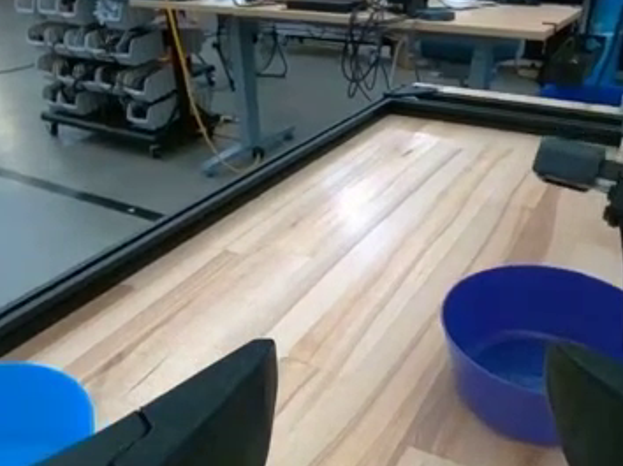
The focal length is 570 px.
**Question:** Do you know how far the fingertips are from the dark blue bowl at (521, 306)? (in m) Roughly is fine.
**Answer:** Approximately 0.27 m.

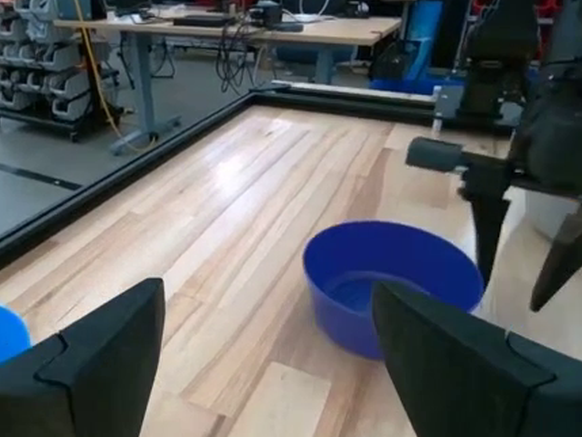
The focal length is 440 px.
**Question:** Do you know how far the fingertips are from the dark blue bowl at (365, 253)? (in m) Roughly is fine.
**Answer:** Approximately 0.27 m.

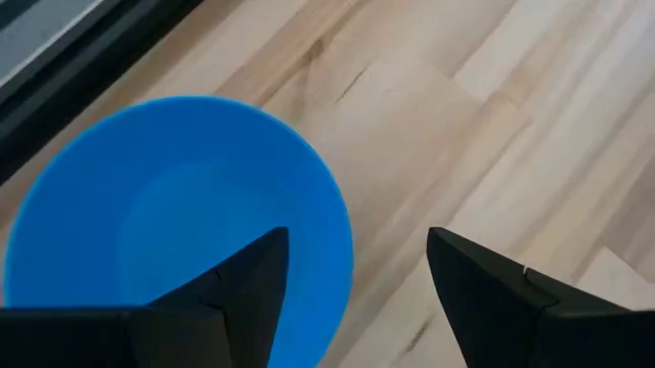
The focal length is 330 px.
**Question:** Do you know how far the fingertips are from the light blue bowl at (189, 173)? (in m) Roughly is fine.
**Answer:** Approximately 0.10 m.

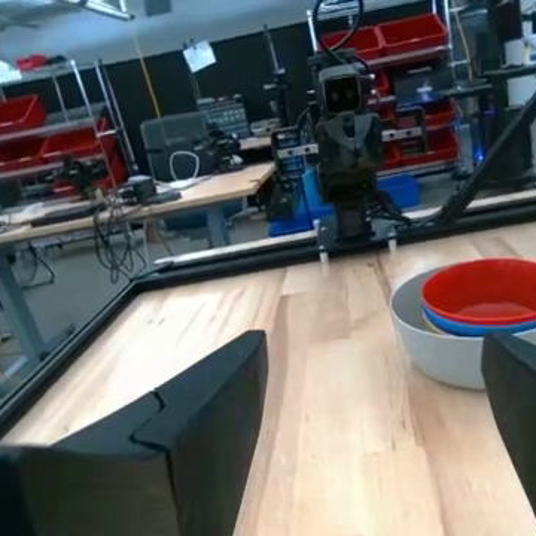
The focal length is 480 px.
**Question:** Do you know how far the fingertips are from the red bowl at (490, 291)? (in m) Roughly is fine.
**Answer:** Approximately 0.37 m.

